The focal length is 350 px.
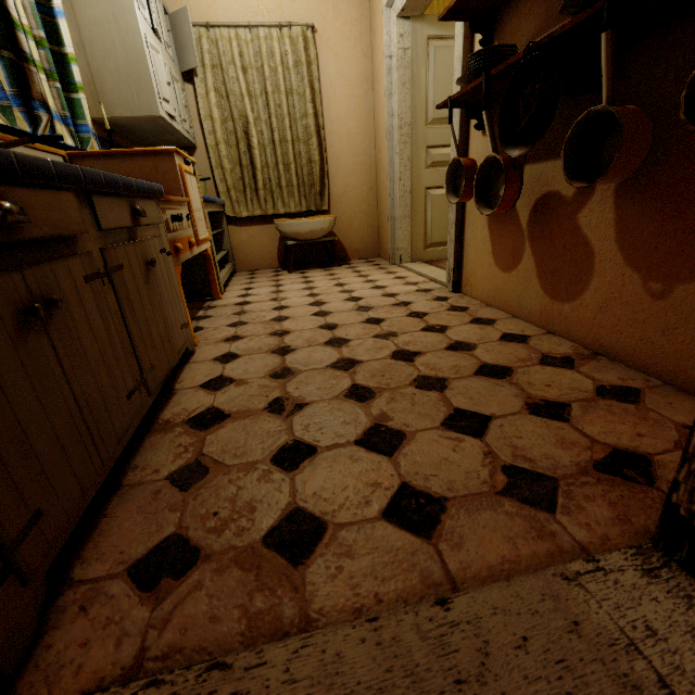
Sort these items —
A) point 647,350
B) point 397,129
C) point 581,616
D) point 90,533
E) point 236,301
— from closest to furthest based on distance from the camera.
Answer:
point 581,616 < point 90,533 < point 647,350 < point 236,301 < point 397,129

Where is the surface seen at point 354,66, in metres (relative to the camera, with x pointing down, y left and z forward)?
(-3.03, -0.08, 3.75)

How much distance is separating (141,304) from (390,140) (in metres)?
3.16

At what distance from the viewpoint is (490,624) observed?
1.83ft

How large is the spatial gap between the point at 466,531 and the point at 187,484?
2.35 feet

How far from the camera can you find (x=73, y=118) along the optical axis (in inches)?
83.4

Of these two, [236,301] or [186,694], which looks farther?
[236,301]

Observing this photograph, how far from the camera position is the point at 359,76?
379 centimetres

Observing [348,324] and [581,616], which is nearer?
[581,616]

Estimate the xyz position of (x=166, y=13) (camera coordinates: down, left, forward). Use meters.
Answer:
(-3.09, 1.67, 3.22)

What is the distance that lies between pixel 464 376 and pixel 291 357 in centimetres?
80

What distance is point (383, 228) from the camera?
13.7 ft

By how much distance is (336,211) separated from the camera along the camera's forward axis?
424 cm

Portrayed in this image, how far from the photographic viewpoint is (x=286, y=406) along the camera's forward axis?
4.17 feet

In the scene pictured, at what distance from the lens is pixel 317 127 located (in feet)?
12.4

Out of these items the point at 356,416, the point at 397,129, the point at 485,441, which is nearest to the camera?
the point at 485,441

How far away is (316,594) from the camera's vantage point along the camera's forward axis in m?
0.65

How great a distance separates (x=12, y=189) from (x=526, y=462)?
130cm

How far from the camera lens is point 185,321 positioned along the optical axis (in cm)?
175

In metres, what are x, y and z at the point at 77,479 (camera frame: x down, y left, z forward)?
(0.29, 0.59, 0.77)

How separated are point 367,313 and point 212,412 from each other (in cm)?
126

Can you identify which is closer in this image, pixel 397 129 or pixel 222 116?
pixel 397 129

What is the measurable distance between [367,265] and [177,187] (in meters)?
2.24
